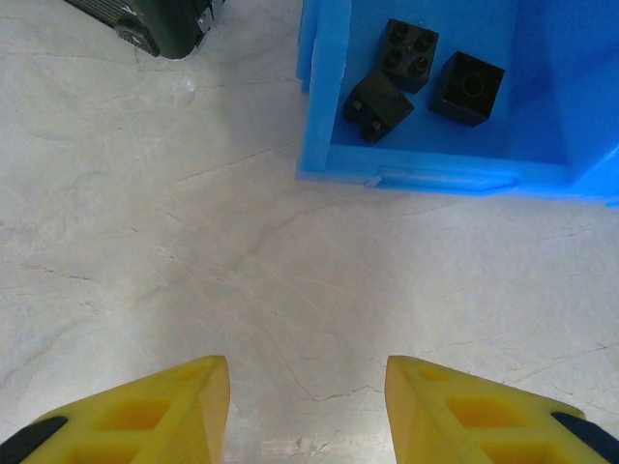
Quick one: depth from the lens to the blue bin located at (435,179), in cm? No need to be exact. In this image, the depth of the blue bin located at (435,179) is roughly 20 centimetres.
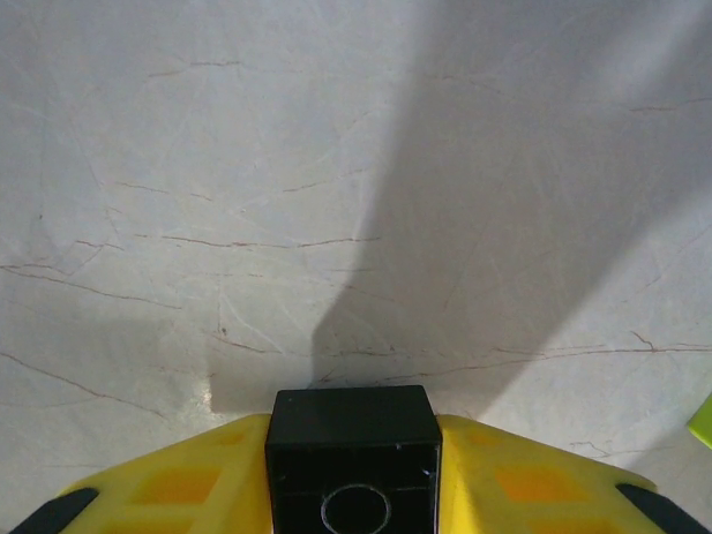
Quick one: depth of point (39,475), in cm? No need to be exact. In this image, the depth of point (39,475) is roughly 11 centimetres.
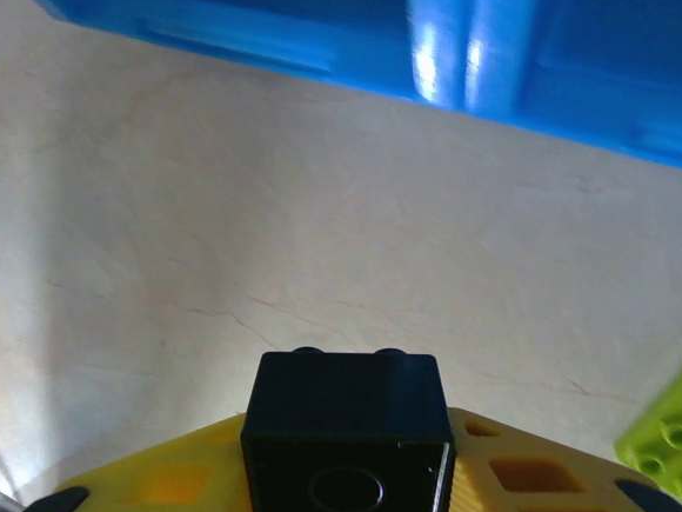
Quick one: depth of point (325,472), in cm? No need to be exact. In this image, the depth of point (325,472) is roughly 7 centimetres.
